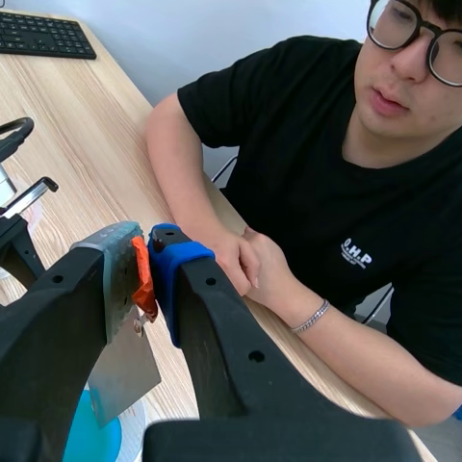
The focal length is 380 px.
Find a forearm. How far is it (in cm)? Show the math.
Position in the image: (172, 141)
Opposite edges: (154, 171), (201, 158)
Span in the image = √((201 - 154)² + (171 - 158)²) = 49 px
Physical span ≈ 7.8 cm
Distance from the camera = focal length · physical span / span in the image = 380 · 7.8 / 49 = 60.5 cm
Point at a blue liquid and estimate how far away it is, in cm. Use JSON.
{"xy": [91, 443], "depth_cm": 33.9}
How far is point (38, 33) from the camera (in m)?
0.73
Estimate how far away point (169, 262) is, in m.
0.10
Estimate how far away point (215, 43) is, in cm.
85.0
